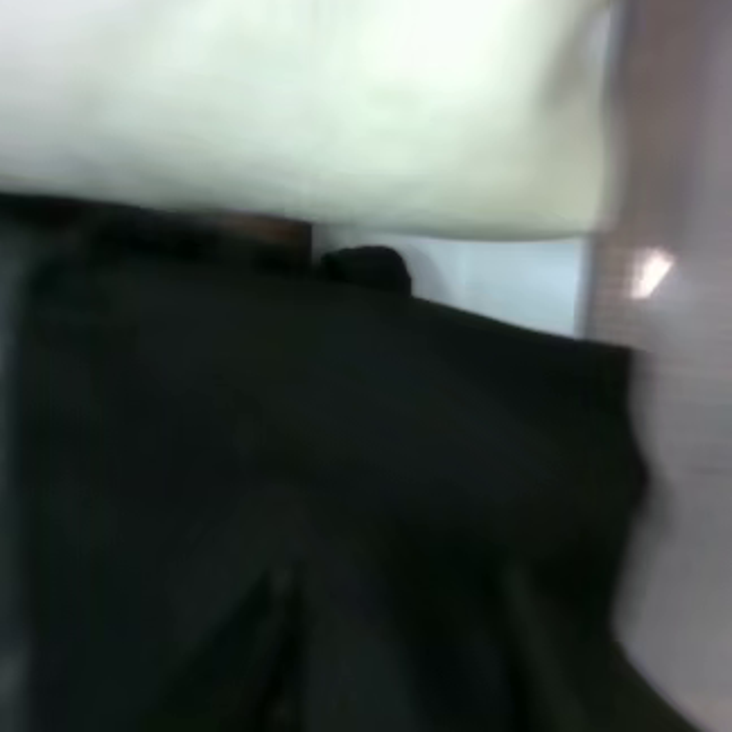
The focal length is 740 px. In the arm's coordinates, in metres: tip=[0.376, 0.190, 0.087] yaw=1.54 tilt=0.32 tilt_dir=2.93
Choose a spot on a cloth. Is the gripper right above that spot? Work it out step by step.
Cloth: pixel (330, 471)
Spot straight below the gripper: (412, 512)
Offset right in the image ≈ -0.013 m
Offset up in the image ≈ 0.007 m
Image right, in the arm's axes = (cos(yaw), sin(yaw)) = (cos(1.54), sin(1.54)) = (0.031, 1.000)
Image up, in the arm's axes = (-sin(yaw), cos(yaw)) = (-1.000, 0.031)
Move = offset right · image right + offset up · image up = -0.013 · (0.031, 1.000) + 0.007 · (-1.000, 0.031) = (-0.007, -0.013) m
Target = tip + move = (0.376, 0.190) + (-0.007, -0.013) = (0.369, 0.177) m
Distance to move = √((-0.007)² + (-0.013)²) = 0.015 m
Lined up (within 0.02 m)? 0.015 < 0.02, so yes
